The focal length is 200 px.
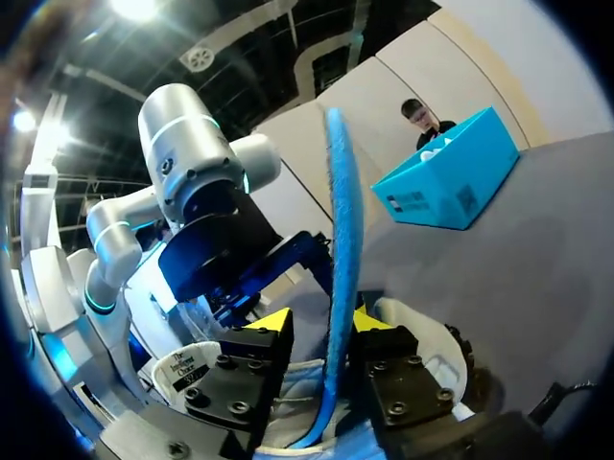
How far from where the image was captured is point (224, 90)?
10.975 feet

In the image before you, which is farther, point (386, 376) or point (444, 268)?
point (444, 268)

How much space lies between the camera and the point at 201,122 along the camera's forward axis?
0.155 m

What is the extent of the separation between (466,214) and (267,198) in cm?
163.7

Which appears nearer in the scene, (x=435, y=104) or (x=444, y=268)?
(x=444, y=268)

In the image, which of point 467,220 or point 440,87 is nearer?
point 467,220

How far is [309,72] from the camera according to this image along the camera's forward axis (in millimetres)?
3902

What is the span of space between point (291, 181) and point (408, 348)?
1.630 meters

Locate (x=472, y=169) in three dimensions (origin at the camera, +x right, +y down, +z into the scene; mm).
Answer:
(281, -123, 280)

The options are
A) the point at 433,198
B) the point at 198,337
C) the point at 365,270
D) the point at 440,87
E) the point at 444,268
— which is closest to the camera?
the point at 444,268

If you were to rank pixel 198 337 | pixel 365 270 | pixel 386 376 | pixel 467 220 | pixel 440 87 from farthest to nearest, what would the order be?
pixel 198 337
pixel 440 87
pixel 365 270
pixel 467 220
pixel 386 376

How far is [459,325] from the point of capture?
0.163 metres

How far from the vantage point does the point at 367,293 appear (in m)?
0.381

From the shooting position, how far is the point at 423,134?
1.307 metres

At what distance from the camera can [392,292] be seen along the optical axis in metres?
0.319

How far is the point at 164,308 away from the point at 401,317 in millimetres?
2476

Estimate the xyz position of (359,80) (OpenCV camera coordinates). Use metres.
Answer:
(0.380, -1.519, 1.511)

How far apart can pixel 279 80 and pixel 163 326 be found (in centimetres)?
561.2

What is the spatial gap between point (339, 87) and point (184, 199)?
2052 mm

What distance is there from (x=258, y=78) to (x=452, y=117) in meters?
4.268

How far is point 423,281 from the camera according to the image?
28.2 centimetres

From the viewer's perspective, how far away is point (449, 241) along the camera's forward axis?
0.312 meters

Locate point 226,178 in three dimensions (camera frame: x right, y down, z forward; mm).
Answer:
(-85, -52, 166)
